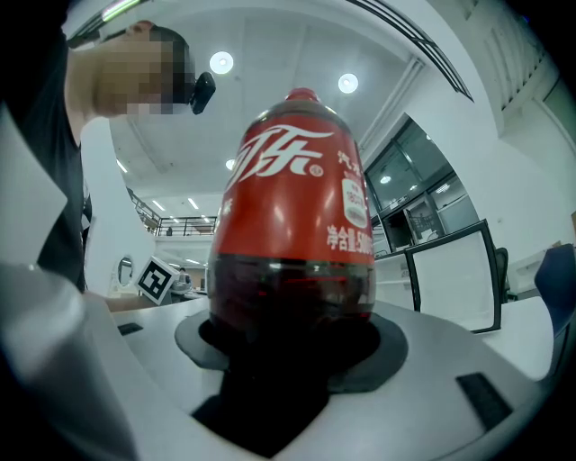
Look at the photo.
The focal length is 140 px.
Prompt: How much depth separates the surface at (202,115) from the surface at (389,203)? [meters] Round it. Just the number.
Response: 1.0

Prompt: The surface at (213,181) and the surface at (233,135): which one is nearer to the camera?
Response: surface at (233,135)

Prompt: What distance is the surface at (386,136) from the camera at? [meters] Round it. Just the number.
Response: 3.1

Prompt: Looking at this photo, what's the depth of the surface at (400,127)? [meters] Round it. Just the number.
Response: 2.7

Prompt: What's the z-distance of the surface at (366,112) from the camera? [meters] Round it. Just the number.
Response: 3.0

Prompt: If you measured straight from the surface at (233,135) to the surface at (389,203) with a ruler, what would you get? [meters] Round it. Just the number.
Response: 5.4

